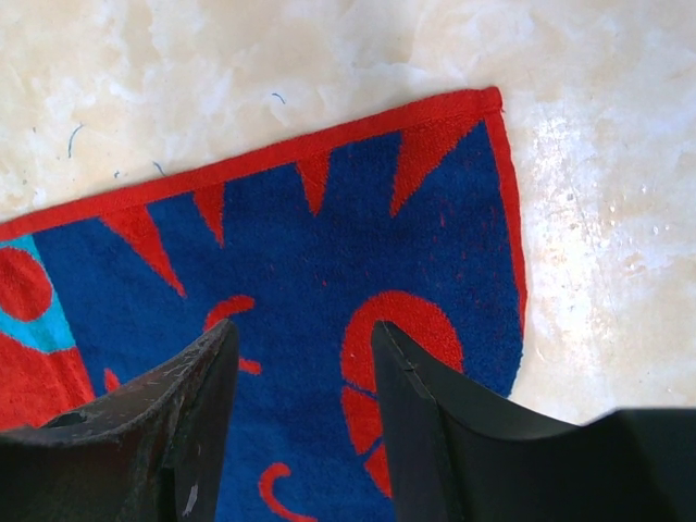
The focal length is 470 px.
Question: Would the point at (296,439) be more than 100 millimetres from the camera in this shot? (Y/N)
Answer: Y

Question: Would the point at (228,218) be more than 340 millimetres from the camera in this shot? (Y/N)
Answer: N

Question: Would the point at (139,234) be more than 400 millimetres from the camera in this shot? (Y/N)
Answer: N

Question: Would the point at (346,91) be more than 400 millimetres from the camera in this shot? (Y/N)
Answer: N

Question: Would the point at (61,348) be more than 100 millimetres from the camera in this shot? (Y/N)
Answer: Y

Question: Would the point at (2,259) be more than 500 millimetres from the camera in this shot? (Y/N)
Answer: N

